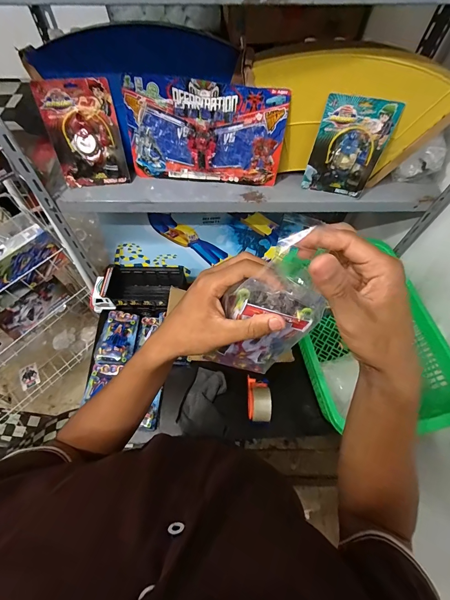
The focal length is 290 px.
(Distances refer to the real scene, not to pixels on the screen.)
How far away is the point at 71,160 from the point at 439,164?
2.845 feet

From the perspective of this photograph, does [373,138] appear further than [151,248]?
No

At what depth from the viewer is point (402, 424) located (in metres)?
0.271

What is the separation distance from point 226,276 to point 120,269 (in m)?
0.729

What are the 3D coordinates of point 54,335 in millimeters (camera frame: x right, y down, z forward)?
(-769, 160, 1293)

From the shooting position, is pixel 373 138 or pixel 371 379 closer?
pixel 371 379

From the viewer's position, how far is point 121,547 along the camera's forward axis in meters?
0.195

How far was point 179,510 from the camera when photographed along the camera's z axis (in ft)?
0.761

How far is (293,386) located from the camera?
0.884 meters

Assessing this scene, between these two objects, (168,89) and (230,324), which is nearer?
(230,324)

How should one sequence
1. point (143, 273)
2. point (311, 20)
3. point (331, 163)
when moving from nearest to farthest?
1. point (331, 163)
2. point (143, 273)
3. point (311, 20)

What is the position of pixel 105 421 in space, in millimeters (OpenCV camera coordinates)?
(-152, 155, 366)

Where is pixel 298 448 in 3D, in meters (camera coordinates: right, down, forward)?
(0.366, 0.743, 1.439)

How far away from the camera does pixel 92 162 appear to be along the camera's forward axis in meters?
0.670

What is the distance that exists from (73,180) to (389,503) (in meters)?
0.837

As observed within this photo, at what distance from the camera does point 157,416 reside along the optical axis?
0.831m

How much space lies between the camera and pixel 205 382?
86.4cm

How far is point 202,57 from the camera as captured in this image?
68.7cm

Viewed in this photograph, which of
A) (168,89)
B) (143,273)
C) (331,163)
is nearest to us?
(168,89)

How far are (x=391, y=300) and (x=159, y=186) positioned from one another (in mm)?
670

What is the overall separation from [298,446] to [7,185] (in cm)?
164.7

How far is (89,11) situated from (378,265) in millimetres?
1001

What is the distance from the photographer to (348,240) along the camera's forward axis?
0.237 m
